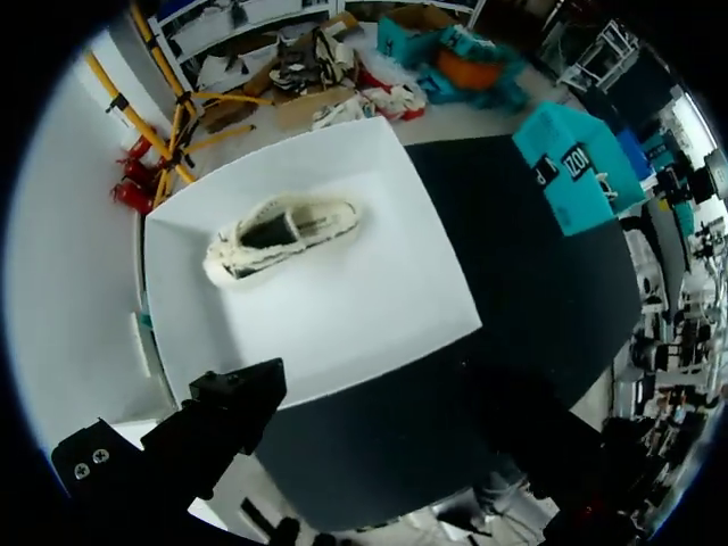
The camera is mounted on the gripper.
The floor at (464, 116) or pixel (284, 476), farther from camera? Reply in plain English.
Of the floor at (464, 116) and pixel (284, 476), the one with the larger depth is the floor at (464, 116).

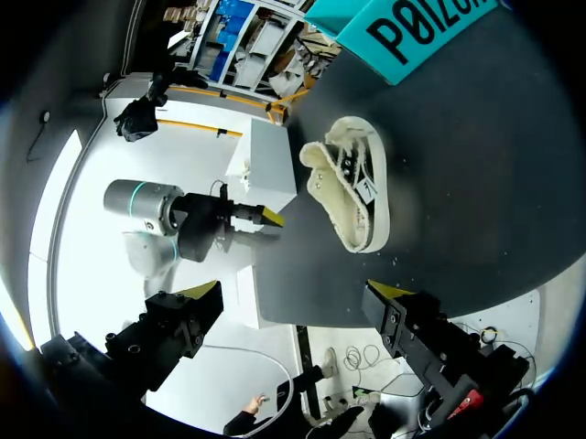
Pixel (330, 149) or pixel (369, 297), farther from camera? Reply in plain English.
Of pixel (330, 149) and pixel (369, 297), the one with the larger depth is pixel (330, 149).

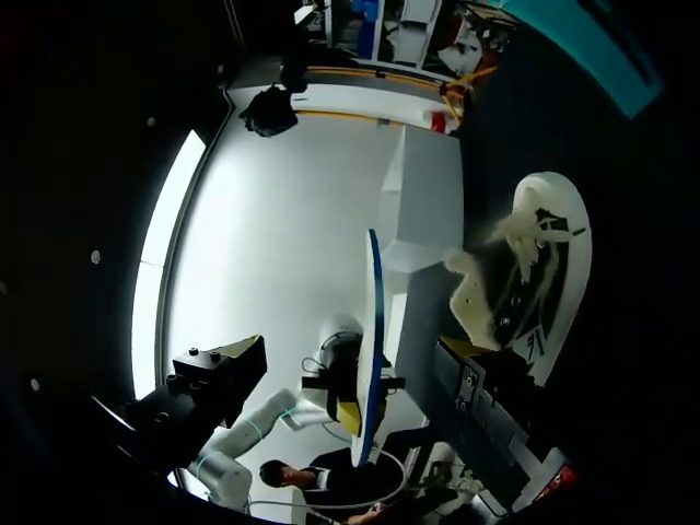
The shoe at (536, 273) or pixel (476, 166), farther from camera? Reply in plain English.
Of the shoe at (536, 273) and pixel (476, 166), the one with the larger depth is pixel (476, 166).

